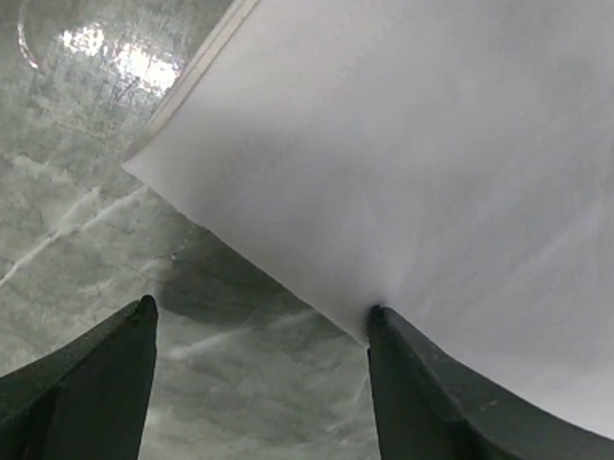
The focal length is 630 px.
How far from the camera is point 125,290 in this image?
15.6 centimetres

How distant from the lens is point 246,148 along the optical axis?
133mm

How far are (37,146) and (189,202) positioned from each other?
3.6 cm

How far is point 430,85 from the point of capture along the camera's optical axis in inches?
4.88

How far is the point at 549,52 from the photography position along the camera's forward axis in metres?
0.119

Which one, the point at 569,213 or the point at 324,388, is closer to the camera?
the point at 569,213

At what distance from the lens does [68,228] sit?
0.486ft

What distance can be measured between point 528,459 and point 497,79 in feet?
0.270

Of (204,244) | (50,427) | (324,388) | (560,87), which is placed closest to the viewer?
(50,427)

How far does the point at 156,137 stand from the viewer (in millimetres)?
133

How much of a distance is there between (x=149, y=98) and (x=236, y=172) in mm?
24

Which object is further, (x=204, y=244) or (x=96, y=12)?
(x=204, y=244)

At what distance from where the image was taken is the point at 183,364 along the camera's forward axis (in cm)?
16.7

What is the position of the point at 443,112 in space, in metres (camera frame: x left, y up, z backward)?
(-0.027, 0.023, -0.126)

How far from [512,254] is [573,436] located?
7.1 cm

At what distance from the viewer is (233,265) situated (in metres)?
0.150

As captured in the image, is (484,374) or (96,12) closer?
(96,12)

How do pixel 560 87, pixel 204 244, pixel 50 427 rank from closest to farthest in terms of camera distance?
pixel 50 427 < pixel 560 87 < pixel 204 244

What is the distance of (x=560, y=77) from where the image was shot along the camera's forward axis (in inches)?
4.77

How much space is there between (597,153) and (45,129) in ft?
0.381

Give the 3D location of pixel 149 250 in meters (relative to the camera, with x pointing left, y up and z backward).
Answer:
(0.038, -0.005, -0.150)

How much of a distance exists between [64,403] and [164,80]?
2.68 inches

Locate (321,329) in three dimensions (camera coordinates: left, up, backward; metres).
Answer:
(-0.004, -0.025, -0.157)
